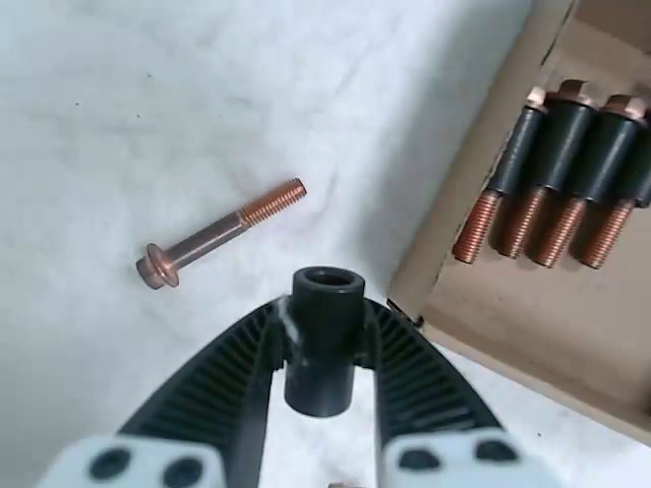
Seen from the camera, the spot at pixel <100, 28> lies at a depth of 0.184 m.
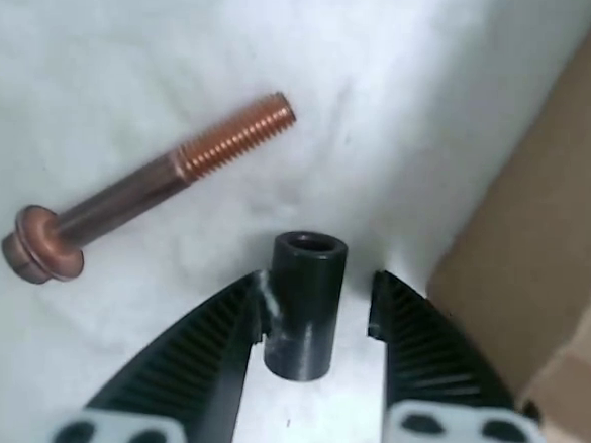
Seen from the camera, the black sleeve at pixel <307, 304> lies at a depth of 0.120 m.
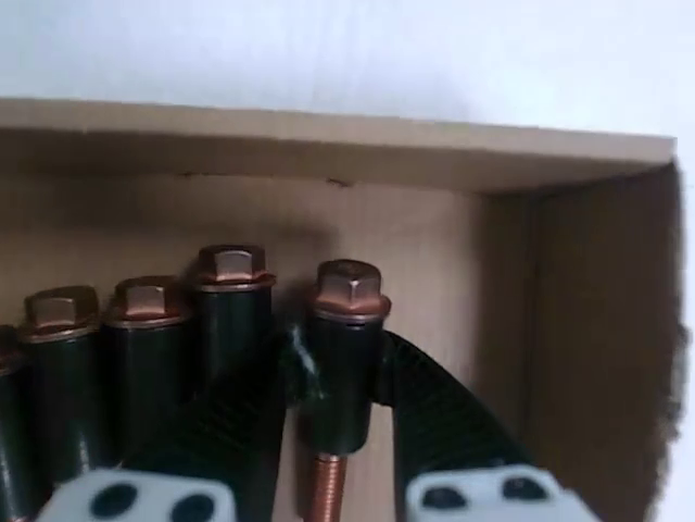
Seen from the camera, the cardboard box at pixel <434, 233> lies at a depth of 0.137 m.
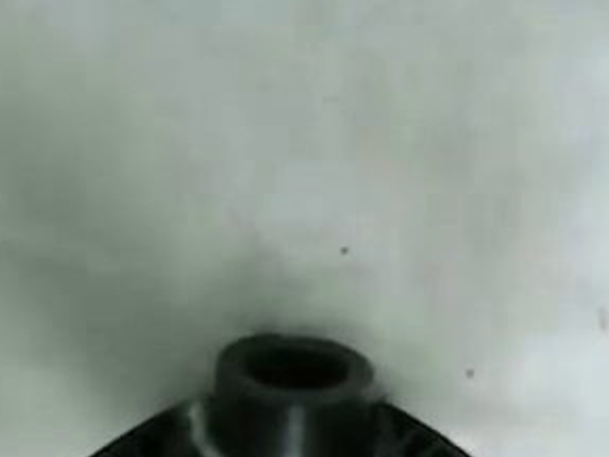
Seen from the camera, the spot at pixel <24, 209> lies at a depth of 0.116 m.
